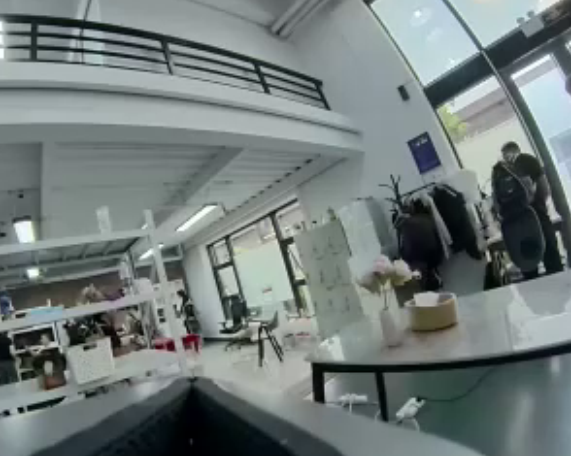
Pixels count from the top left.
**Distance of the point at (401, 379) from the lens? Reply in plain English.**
Approximately 226 cm.

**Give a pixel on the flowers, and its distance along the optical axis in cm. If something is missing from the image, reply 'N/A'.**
(395, 278), 100 cm

